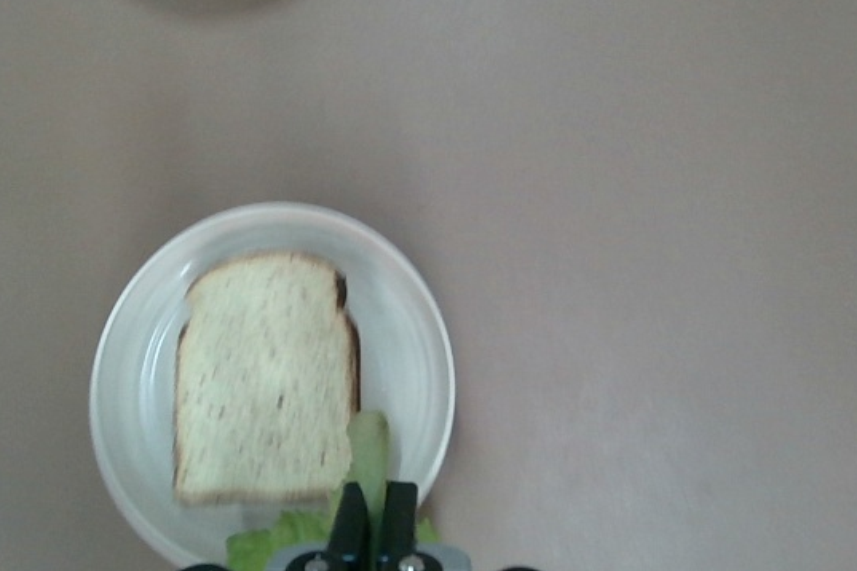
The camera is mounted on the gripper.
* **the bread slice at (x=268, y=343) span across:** 99 mm
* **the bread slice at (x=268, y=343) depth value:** 334 mm
